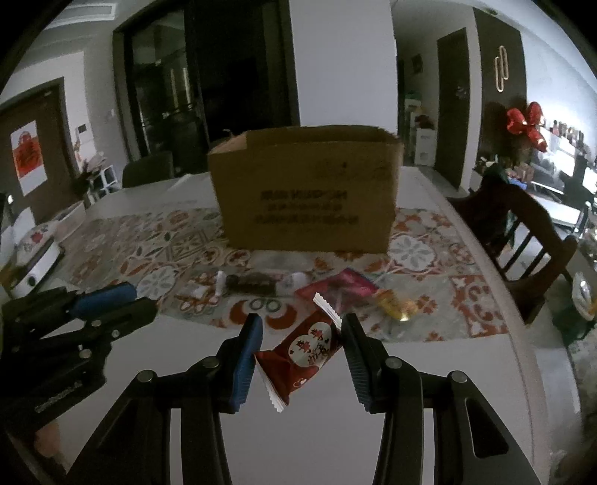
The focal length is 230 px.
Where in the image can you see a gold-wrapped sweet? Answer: (396,304)
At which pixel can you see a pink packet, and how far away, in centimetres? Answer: (341,289), 23 cm
